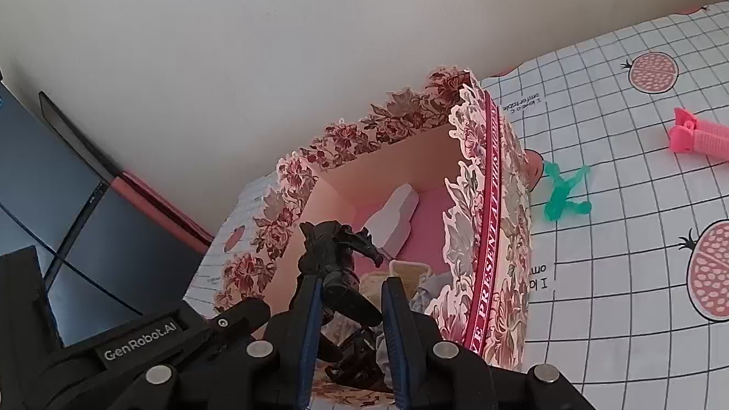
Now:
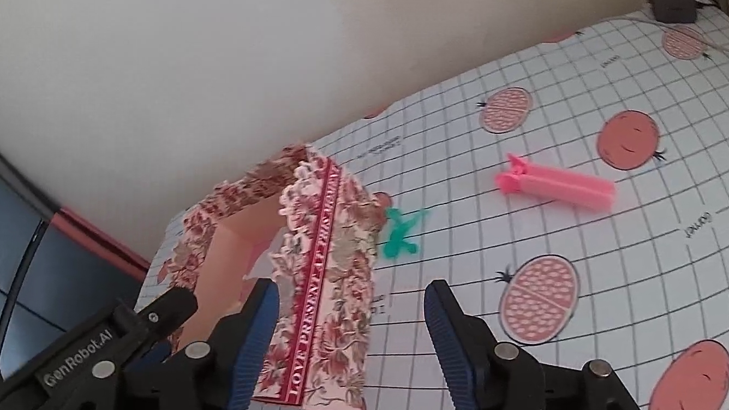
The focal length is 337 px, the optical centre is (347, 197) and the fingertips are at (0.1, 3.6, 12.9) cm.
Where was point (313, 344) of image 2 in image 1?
[490, 319]
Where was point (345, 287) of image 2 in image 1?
[515, 248]
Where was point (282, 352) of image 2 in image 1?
[460, 329]
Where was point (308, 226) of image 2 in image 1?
[480, 159]
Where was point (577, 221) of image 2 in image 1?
out of view
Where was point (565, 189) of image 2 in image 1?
out of view
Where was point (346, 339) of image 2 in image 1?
[514, 317]
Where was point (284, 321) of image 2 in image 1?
[464, 280]
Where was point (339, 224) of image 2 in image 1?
[506, 167]
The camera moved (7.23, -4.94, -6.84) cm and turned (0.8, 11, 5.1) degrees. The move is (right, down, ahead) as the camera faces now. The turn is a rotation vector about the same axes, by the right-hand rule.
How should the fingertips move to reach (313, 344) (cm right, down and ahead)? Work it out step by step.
Match in image 1: (490, 319)
Lens distortion: too large to triangulate
Depth ~ 22.9 cm
Right of the camera ~ -2.5 cm
Down from the camera ~ 10.7 cm
Offset = (right, down, depth) - fingertips = (-2.5, 10.7, 22.9) - (0.1, 3.6, 12.9) = (-2.6, 7.1, 10.0) cm
Would closing now pinch that exact spot? no
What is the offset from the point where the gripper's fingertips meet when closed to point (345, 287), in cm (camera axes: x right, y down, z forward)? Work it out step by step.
Match in image 1: (515, 248)
Lens distortion: too large to triangulate
Depth ~ 27.9 cm
Right of the camera ~ -0.1 cm
Down from the camera ~ 7.7 cm
Offset = (right, down, depth) - fingertips = (-0.1, 7.7, 27.9) - (0.1, 3.6, 12.9) = (-0.2, 4.1, 15.0) cm
Would closing now pinch that exact spot? no
